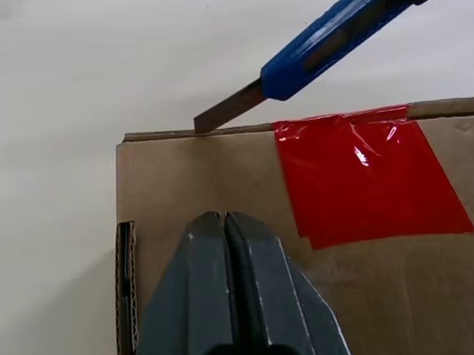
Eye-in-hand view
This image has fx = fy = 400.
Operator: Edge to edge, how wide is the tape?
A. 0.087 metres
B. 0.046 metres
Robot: B.
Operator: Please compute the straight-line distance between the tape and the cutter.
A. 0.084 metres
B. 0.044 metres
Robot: B.
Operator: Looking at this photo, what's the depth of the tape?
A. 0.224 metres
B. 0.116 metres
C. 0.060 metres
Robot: B.
